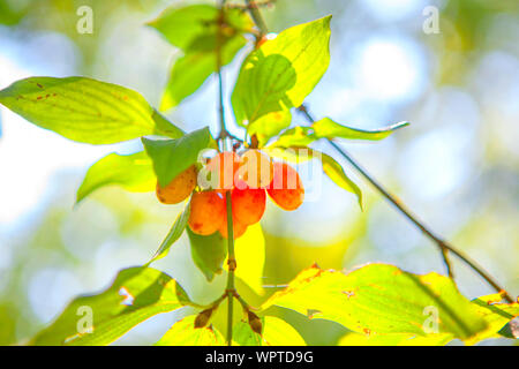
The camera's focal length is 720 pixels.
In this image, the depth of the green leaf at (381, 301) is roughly 20.6 cm.
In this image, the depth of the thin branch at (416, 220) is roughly 23.8 cm.
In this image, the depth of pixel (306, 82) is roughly 22.9 cm.
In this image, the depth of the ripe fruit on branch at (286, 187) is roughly 22.8 cm.
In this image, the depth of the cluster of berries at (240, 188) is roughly 22.3 cm.
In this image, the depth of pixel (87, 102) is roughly 22.2 cm.
